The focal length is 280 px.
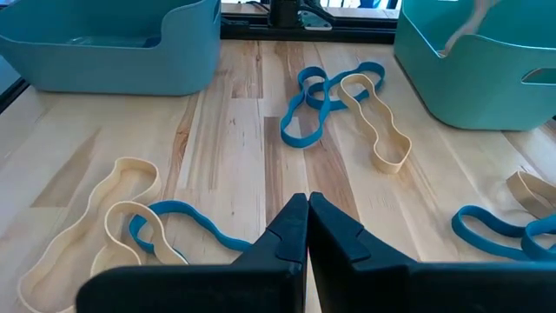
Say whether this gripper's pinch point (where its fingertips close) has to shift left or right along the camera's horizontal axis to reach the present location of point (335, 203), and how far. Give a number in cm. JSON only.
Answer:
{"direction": "right", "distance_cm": 4.0}

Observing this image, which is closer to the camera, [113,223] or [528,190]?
[113,223]

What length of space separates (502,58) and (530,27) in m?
0.219

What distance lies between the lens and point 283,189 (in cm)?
28.2

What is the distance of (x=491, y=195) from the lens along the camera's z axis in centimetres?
29.2

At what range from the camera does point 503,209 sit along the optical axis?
11.00 inches

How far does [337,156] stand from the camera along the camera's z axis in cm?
31.8

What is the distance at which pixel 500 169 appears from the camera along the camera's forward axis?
0.319m

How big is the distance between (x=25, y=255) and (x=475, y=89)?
1.495 ft

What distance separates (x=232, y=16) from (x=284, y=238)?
0.557m

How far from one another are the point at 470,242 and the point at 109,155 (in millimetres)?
366

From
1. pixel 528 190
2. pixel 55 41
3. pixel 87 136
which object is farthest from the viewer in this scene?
pixel 55 41

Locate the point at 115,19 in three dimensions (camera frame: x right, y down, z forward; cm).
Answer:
(-26.9, -21.9, 44.8)

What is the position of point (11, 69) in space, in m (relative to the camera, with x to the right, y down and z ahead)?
(-0.383, -0.122, 0.393)

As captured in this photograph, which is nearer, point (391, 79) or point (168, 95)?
point (168, 95)

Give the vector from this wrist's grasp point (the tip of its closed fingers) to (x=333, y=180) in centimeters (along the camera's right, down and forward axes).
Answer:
(4.1, 0.7, 18.5)

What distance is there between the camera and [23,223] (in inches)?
9.40

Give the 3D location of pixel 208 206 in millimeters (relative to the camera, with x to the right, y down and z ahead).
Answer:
(-71, 47, 263)

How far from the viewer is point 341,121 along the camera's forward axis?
362mm

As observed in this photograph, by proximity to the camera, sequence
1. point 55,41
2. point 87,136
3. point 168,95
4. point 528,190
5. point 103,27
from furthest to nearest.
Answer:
point 103,27
point 55,41
point 168,95
point 87,136
point 528,190

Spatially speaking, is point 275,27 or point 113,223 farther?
point 275,27

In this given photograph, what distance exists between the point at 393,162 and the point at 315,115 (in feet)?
0.372

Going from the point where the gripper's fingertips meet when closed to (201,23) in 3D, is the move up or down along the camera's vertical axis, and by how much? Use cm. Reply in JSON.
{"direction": "up", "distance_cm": 16.8}

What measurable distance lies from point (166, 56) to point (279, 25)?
0.253 m

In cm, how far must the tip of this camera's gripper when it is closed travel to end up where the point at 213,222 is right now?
16.6

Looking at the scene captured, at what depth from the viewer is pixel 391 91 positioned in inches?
16.43

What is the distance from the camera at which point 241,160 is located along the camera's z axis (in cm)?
30.5
